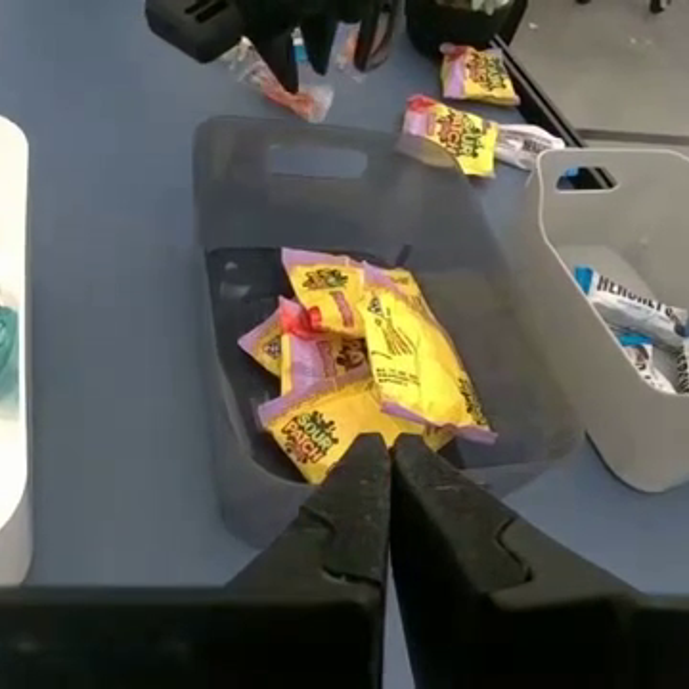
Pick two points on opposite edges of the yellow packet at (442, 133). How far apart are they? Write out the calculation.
Real size ≈ 7.2 cm
Edges: (405, 120), (495, 153)
Size in the image = √((495 - 405)² + (153 - 120)²) = 96 px
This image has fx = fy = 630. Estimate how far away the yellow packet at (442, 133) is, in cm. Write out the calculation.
Depth = focal length × real size / size in the image = 630 × 7.2 / 96 = 47.2 cm
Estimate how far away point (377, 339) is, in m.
0.26
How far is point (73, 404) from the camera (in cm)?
27.5
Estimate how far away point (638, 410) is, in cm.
30.3
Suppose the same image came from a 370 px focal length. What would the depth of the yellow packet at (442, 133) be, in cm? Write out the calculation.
Depth = focal length × real size / size in the image = 370 × 7.2 / 96 = 27.8 cm
